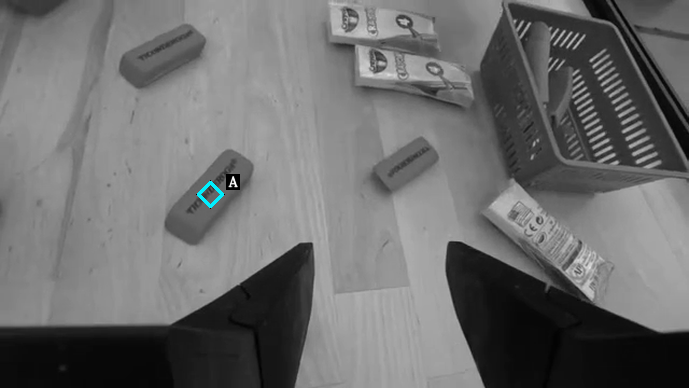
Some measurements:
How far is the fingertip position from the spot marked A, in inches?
5.0 inches
